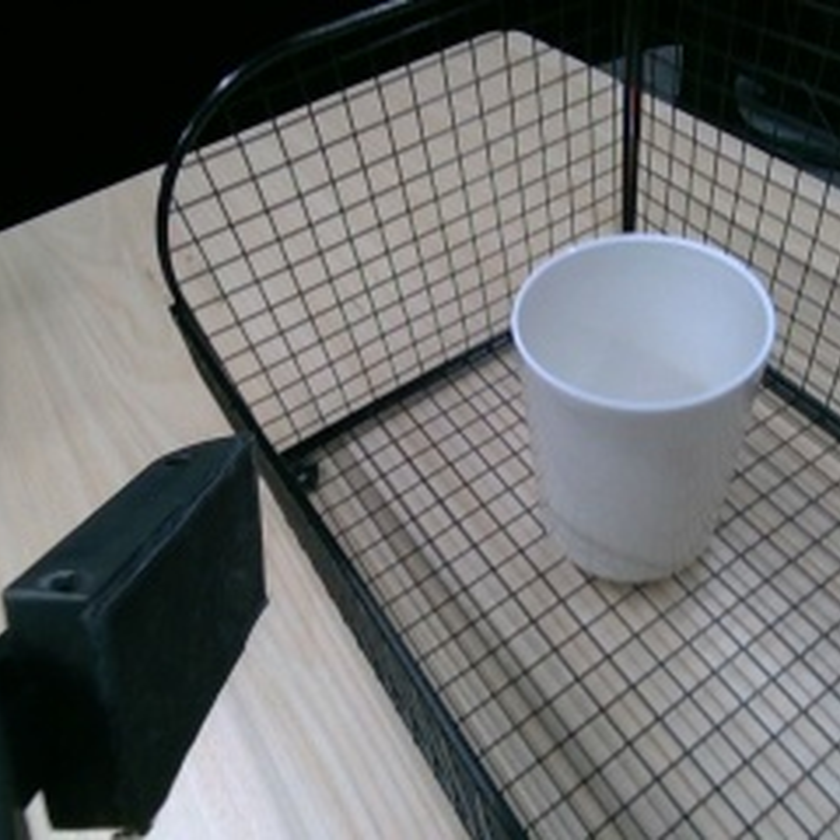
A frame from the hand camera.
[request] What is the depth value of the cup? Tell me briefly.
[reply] Around 26.3 cm.
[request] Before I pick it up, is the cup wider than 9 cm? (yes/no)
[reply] No.
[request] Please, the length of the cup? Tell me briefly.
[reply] Looks like 11.5 cm.
